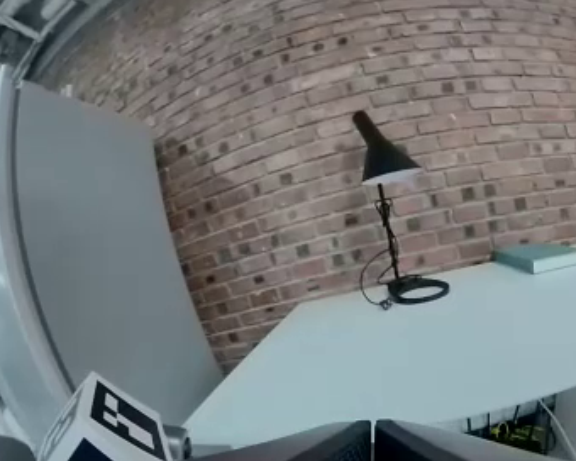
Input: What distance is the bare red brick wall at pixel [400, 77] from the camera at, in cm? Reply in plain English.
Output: The depth of the bare red brick wall at pixel [400, 77] is 72.4 cm.
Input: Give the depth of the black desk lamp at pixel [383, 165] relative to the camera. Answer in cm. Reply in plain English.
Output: The camera is separated from the black desk lamp at pixel [383, 165] by 51.0 cm.
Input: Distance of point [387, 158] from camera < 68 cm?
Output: yes
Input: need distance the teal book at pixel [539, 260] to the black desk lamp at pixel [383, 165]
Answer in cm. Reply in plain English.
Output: A string stretched from the teal book at pixel [539, 260] to the black desk lamp at pixel [383, 165] would measure 42.6 cm.
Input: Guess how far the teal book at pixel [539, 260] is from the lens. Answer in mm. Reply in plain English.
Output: The teal book at pixel [539, 260] is at a depth of 396 mm.
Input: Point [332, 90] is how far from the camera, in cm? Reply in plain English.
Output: Point [332, 90] lies at roughly 79.1 cm from the camera.
